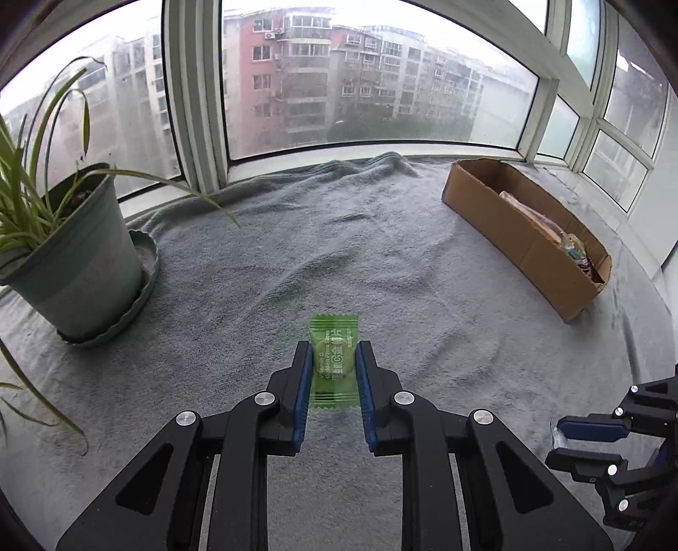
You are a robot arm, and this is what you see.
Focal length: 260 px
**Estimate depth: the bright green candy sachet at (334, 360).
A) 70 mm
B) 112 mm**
B

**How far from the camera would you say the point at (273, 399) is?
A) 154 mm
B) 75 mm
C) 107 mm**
B

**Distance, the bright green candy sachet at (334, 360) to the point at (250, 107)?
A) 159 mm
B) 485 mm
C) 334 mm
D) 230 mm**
C

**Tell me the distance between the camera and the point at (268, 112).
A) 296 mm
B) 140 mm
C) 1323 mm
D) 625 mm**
A

